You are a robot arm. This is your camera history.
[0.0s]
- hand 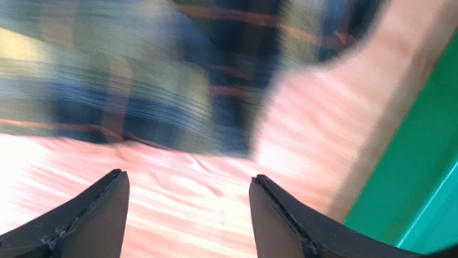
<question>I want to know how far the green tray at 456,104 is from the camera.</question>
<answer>20.1 centimeters</answer>
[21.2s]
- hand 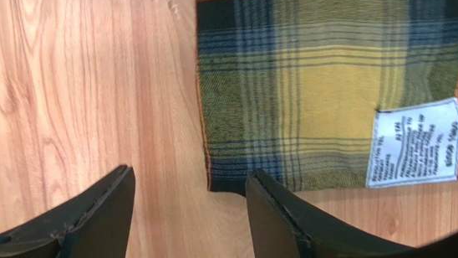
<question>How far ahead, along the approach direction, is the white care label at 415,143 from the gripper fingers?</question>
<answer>2.6 centimeters</answer>
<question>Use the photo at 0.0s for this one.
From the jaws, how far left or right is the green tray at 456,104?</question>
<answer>right by 15.1 centimeters</answer>
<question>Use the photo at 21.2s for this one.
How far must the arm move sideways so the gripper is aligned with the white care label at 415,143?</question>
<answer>right by 11.1 centimeters</answer>
